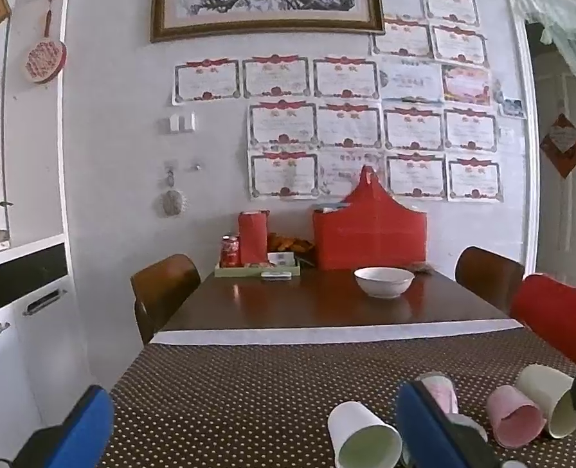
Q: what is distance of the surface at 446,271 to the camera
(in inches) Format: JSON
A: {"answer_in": 63.8}
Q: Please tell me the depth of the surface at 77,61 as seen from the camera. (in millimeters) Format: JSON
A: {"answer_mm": 1490}
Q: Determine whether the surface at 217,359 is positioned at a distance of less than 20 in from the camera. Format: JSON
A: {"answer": false}
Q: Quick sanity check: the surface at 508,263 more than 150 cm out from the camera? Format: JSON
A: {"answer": false}
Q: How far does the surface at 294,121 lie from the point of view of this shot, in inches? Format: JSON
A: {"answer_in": 60.8}
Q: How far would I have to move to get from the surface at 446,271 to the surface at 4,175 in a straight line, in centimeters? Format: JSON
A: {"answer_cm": 207.7}
